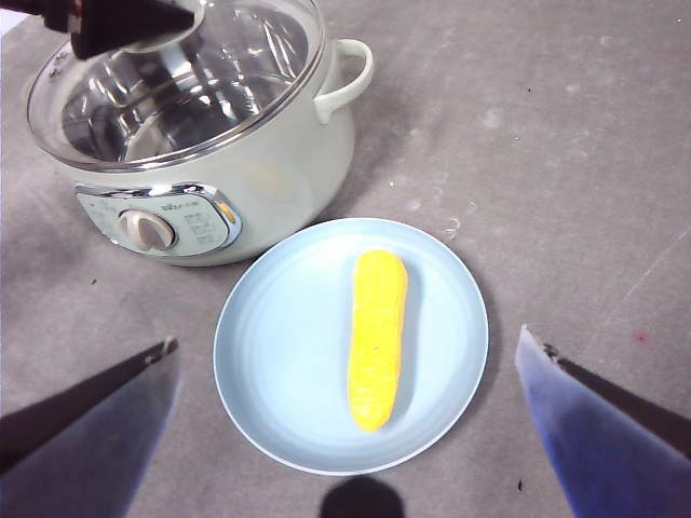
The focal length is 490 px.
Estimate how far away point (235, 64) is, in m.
0.485
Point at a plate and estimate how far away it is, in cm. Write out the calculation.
Location: (270, 356)
Edges: (226, 409), (477, 284)
Size in pixels = sqrt((477 - 226)^2 + (409 - 284)^2) = 280 px
True size: about 19.7 cm
Depth = focal length * true size / size in pixels = 490 * 19.7 / 280 = 34.5 cm
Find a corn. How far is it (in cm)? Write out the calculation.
Location: (378, 338)
Edges: (371, 431), (382, 251)
Size in pixels = sqrt((382 - 371)^2 + (431 - 251)^2) = 180 px
True size: about 12.9 cm
Depth = focal length * true size / size in pixels = 490 * 12.9 / 180 = 35.1 cm
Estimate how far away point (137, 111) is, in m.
0.469
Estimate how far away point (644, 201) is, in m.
0.397
